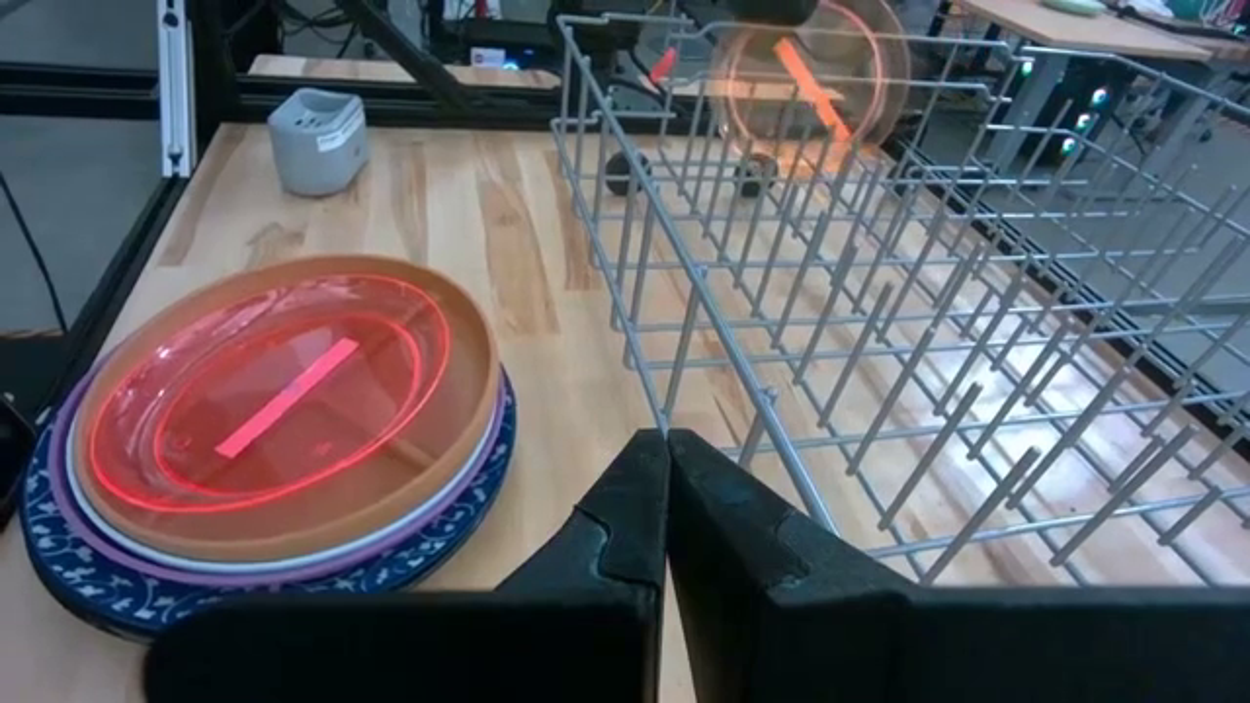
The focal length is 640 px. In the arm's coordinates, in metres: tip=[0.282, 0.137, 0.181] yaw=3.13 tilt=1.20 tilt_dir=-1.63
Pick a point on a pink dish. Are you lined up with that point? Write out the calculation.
Pink dish: at (284, 401)
Spot straight below the gripper: below the image
Gap right in the image ~ -0.157 m
Gap up in the image ~ 0.138 m
Image right, in the arm's axes = (cos(yaw), sin(yaw)) = (cos(3.13), sin(3.13)) = (-1.000, 0.012)
Image up, in the arm's axes = (-sin(yaw), cos(yaw)) = (-0.012, -1.000)
Move = gap right * image right + gap up * image up = -0.157 * (-1.000, 0.012) + 0.138 * (-0.012, -1.000) = (0.155, -0.140) m
Goal = tip + move = (0.282, 0.137) + (0.155, -0.140) = (0.437, -0.003) m
Length of the move = sqrt(0.155**2 + (-0.140)**2) = 0.209 m
Lined up (within 0.02 m)? 0.209 >= 0.02, so no
